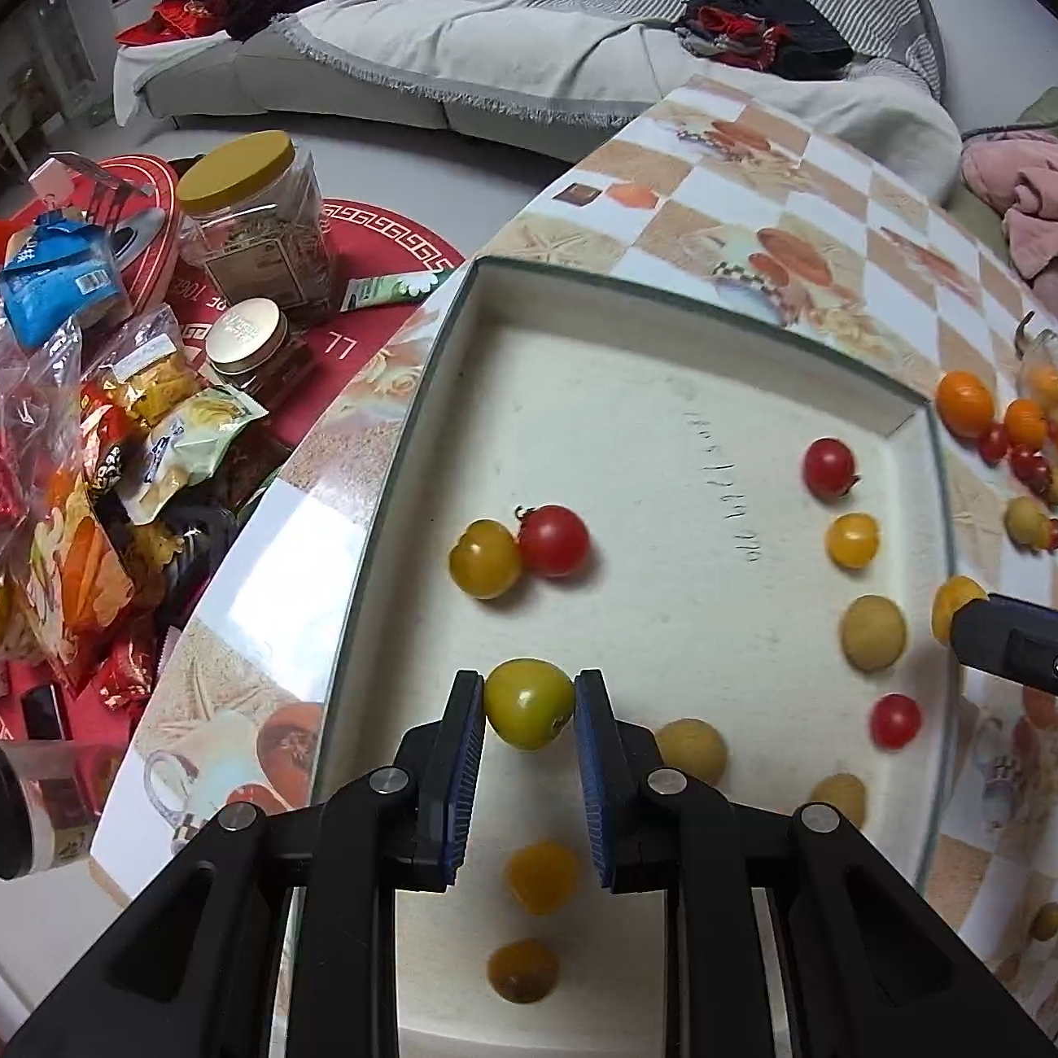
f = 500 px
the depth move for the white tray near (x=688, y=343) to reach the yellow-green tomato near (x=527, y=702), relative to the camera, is closer
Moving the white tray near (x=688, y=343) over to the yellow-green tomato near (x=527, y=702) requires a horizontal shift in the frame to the left.
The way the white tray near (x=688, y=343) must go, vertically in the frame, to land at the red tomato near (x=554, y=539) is down.
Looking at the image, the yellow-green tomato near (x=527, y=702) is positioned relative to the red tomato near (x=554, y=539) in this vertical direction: down.
